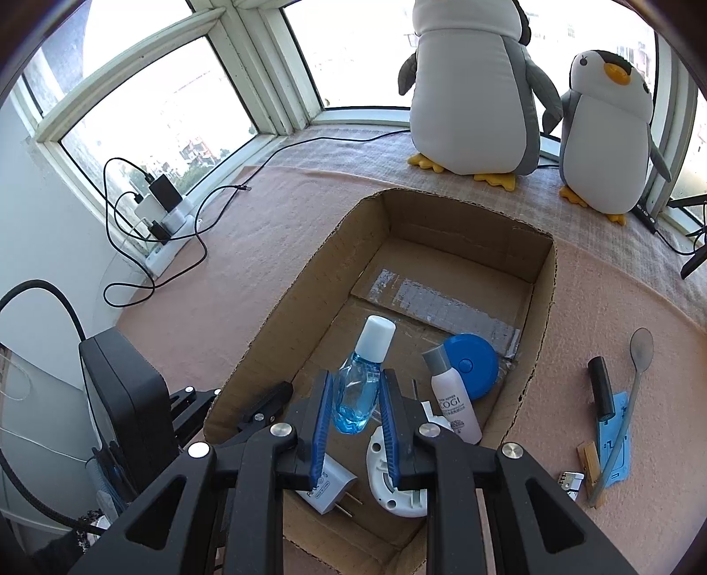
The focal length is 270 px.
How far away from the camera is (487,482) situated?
2.49 inches

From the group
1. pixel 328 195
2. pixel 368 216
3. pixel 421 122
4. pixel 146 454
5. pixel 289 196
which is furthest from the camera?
pixel 289 196

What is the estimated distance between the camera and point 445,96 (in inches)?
9.07

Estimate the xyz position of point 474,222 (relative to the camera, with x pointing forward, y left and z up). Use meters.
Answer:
(0.203, -0.099, 0.071)

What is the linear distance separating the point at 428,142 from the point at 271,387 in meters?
0.332

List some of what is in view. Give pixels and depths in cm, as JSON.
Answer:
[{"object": "blue bottle", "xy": [356, 389], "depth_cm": 11.4}, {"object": "pink bottle", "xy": [455, 403], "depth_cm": 15.5}, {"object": "cardboard box", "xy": [283, 310], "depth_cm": 19.8}, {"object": "blue disc", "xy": [471, 365], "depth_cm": 17.9}]

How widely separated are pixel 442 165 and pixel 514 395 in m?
0.295

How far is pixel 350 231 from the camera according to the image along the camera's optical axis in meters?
0.230

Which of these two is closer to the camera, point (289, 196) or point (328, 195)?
point (328, 195)

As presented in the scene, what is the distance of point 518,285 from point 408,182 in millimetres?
200

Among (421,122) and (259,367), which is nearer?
(259,367)

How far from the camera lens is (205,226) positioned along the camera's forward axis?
0.413m

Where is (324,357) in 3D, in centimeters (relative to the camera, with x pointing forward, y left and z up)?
(23.2, 2.6, -4.2)

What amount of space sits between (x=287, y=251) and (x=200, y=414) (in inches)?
8.26

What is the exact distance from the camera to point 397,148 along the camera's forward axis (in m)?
0.379

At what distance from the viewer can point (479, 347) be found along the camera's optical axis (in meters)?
0.182

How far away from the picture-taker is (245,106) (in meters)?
0.454

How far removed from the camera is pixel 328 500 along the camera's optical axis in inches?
5.84
